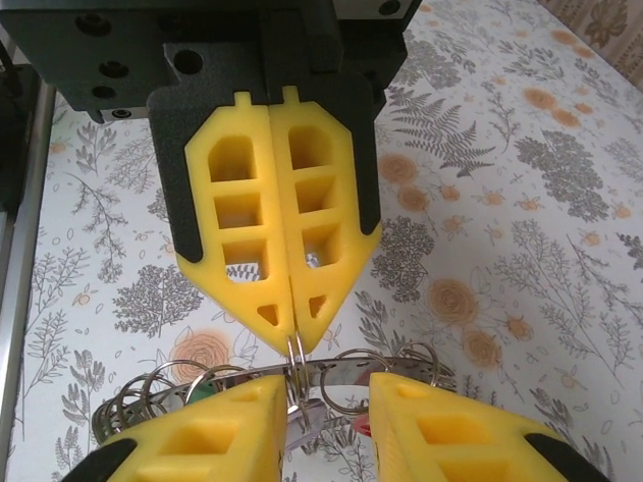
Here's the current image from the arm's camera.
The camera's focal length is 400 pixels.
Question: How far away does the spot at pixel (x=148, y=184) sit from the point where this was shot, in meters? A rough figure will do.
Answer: Somewhere near 0.36 meters.

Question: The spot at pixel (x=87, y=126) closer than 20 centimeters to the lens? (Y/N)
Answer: N.

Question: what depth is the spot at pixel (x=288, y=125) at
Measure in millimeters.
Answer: Close to 93 millimeters.

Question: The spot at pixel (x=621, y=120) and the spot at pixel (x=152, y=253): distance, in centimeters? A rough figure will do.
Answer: 55 centimeters

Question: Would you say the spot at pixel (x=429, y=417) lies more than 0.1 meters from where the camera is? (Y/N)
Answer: N.

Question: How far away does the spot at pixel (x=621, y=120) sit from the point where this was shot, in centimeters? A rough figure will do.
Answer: Roughly 48 centimeters.

